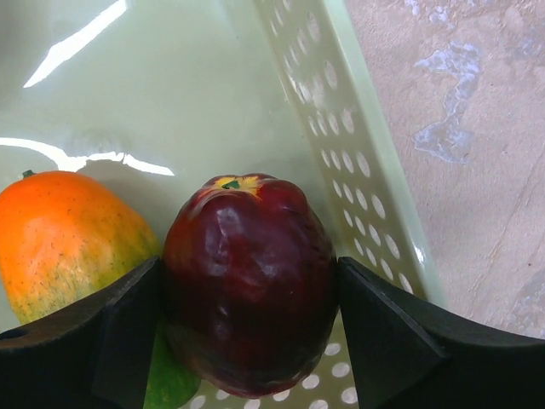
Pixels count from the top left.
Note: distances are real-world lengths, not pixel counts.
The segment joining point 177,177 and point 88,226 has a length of 2.3 inches.
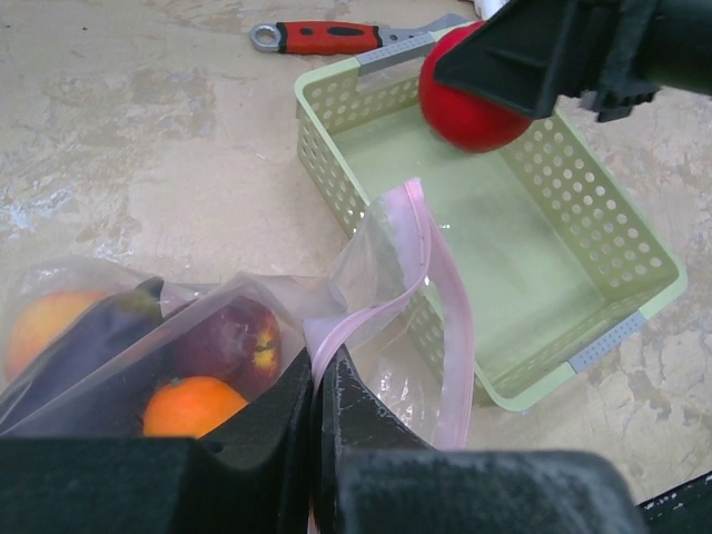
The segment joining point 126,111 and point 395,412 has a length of 13.6 inches.
